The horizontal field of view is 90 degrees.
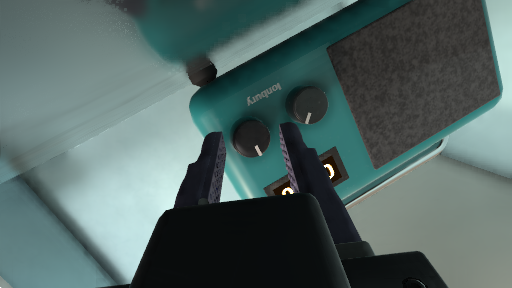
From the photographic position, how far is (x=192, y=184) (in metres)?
0.113

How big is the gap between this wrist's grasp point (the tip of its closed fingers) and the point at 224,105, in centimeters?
3.3

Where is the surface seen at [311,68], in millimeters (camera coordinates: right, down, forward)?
(40, -55, 187)

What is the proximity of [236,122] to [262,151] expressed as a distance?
0.027 m

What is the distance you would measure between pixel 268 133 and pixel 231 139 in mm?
25

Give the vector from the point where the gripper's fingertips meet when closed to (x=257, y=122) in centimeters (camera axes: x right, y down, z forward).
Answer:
(0.3, -1.1, 0.3)

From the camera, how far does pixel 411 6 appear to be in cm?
19.0

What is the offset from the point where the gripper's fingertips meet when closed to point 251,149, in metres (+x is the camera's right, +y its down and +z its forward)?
(-0.001, 0.007, 0.006)

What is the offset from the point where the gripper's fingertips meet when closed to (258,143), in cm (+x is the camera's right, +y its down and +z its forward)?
(0.4, 0.3, 0.6)

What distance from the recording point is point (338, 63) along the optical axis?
0.189 meters

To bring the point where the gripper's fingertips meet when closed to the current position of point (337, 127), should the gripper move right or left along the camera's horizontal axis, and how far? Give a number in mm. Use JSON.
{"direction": "right", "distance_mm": 66}

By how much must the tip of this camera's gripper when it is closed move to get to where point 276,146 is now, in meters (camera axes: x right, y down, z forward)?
(0.018, 0.005, 0.027)

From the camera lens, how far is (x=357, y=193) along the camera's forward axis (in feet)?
0.880

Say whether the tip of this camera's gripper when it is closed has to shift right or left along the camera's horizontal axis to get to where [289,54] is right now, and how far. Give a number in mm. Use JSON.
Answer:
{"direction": "right", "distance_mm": 26}

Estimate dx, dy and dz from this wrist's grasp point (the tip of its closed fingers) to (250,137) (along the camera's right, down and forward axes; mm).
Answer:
(-1, -1, 4)

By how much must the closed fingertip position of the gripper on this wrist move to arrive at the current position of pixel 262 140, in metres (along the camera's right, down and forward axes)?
(0.007, 0.001, 0.007)

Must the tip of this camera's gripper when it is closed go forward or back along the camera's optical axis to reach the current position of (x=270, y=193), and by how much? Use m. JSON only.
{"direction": "forward", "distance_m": 0.034}

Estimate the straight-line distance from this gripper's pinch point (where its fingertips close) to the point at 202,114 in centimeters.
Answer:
4.2

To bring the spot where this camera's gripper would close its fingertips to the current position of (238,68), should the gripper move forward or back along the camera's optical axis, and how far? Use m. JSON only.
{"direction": "forward", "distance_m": 0.022}

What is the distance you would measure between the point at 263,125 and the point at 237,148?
0.023 metres
